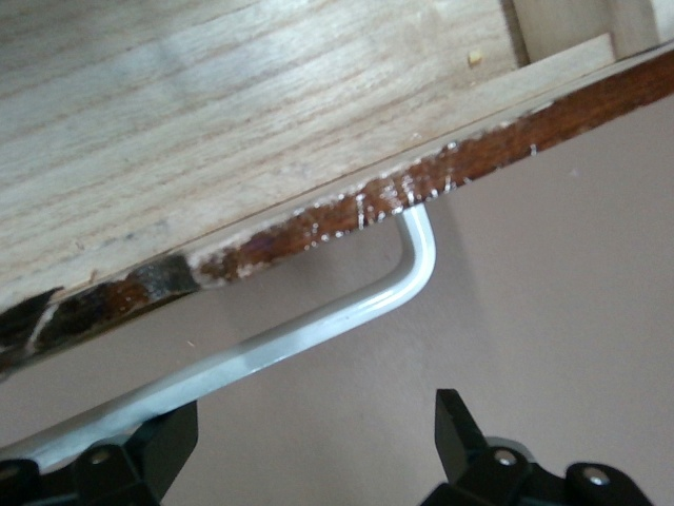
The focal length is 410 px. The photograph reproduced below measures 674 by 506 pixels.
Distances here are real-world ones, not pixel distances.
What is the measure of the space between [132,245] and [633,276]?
33.8 centimetres

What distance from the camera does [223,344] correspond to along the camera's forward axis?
26.7cm

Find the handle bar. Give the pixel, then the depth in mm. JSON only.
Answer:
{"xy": [317, 328], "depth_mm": 135}

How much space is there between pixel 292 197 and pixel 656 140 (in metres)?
0.310

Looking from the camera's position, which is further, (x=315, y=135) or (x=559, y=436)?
(x=559, y=436)

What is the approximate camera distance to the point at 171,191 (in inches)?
6.47

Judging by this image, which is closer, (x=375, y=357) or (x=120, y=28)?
(x=120, y=28)

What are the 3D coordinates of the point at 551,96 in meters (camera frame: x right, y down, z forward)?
(0.057, -0.043, 0.109)

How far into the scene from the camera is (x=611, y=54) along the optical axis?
131 mm

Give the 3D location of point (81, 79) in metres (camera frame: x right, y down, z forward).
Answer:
(-0.100, -0.069, 0.156)

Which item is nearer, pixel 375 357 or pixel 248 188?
pixel 248 188

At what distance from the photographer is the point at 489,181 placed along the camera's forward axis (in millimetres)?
282

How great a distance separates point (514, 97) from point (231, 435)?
10.15 inches

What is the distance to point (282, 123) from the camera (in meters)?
0.167

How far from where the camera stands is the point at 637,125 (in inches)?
11.53

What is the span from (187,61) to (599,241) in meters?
0.294

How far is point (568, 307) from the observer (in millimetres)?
300

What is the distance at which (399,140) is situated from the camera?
0.131m
